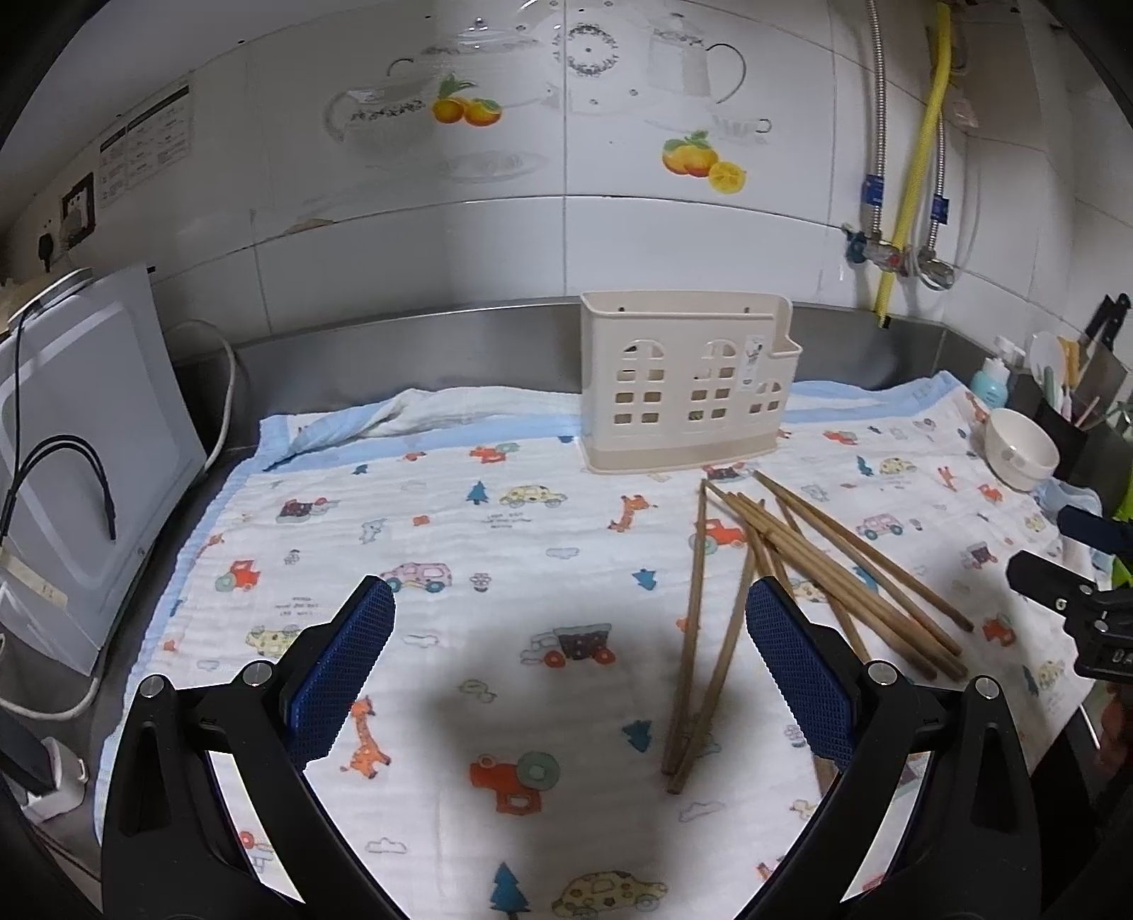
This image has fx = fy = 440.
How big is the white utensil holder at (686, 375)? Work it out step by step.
Physical size ~ 15.6 cm
Edge pixels: (691, 290), (692, 467)
Size in pixels = sqrt((692 - 691)**2 + (467 - 290)**2) = 177 px
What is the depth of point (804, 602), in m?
0.255
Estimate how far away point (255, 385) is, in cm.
38.5
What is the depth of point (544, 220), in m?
0.384
